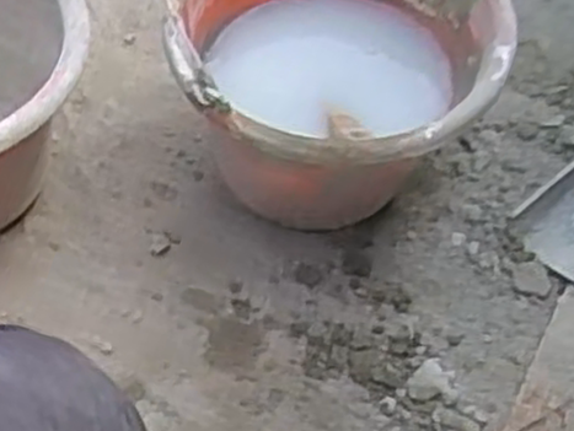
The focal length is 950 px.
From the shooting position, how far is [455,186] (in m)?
0.804

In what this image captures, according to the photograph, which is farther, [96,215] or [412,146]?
[96,215]

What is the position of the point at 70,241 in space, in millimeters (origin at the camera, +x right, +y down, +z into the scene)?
(-172, 20, 744)

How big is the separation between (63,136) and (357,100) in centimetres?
25.0

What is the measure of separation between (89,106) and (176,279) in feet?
0.630

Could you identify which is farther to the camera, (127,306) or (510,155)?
(510,155)

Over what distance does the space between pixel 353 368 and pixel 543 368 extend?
0.134 meters

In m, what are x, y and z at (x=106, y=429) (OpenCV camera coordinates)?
(-0.080, 0.096, 0.415)

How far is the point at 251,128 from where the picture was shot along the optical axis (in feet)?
2.051

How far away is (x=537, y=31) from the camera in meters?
0.917

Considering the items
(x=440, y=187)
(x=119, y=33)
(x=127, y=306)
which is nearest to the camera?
(x=127, y=306)

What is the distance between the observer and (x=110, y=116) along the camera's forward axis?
2.692ft

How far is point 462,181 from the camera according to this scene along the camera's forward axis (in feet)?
2.646

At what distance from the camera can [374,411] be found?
0.690 m

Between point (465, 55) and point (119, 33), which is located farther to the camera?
point (119, 33)

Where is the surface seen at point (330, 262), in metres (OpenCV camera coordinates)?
(0.033, 0.037, 0.754)

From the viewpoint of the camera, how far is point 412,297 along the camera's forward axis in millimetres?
747

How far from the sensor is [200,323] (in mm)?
713

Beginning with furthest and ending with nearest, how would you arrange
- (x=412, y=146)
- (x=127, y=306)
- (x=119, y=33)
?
(x=119, y=33) → (x=127, y=306) → (x=412, y=146)

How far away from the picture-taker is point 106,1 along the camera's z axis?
896mm

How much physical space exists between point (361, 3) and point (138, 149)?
21.4 centimetres

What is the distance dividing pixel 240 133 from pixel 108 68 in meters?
0.274

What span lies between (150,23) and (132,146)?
142 mm
